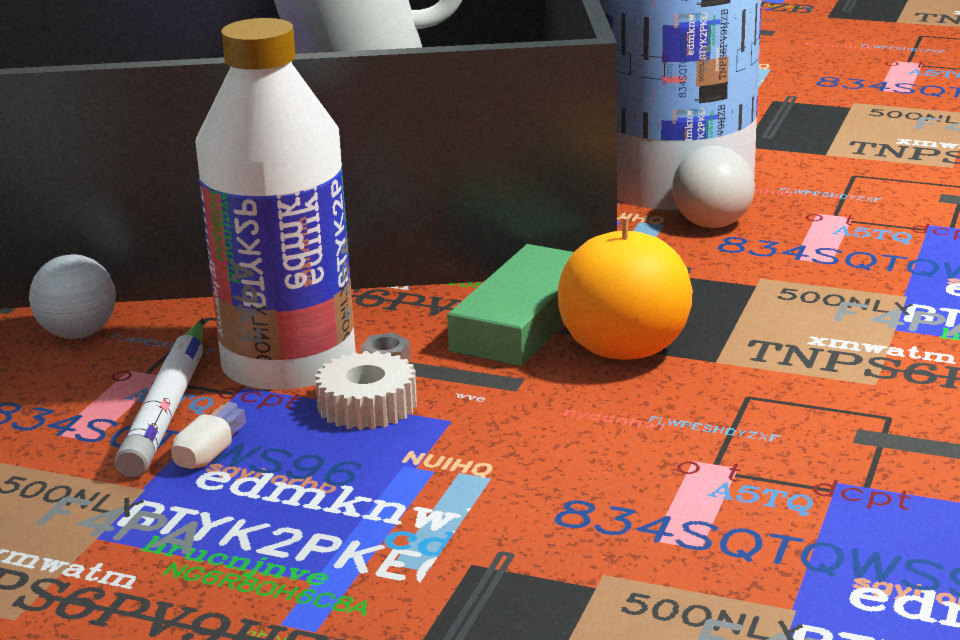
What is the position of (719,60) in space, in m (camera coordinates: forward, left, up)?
(0.905, -0.125, 0.135)

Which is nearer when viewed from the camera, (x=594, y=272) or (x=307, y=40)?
(x=594, y=272)

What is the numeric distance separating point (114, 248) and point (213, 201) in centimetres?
12.3

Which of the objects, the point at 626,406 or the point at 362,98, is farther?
the point at 362,98

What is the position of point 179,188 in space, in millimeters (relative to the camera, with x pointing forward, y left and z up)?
(835, 144, 63)

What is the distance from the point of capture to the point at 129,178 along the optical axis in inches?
32.74

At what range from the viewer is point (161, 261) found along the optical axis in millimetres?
852

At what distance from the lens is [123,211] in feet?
2.753

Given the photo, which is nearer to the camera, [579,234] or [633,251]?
[633,251]

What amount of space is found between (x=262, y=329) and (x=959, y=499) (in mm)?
302

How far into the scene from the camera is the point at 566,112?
2.721 ft

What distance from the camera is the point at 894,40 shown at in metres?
1.187

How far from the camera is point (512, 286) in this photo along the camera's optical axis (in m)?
0.814

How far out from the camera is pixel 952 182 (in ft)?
3.150

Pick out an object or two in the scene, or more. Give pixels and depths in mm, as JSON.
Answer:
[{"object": "bottle", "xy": [274, 215], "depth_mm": 736}, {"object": "box", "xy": [511, 308], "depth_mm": 793}]

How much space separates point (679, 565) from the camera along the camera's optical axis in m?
0.643

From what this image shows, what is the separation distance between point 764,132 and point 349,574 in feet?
1.625
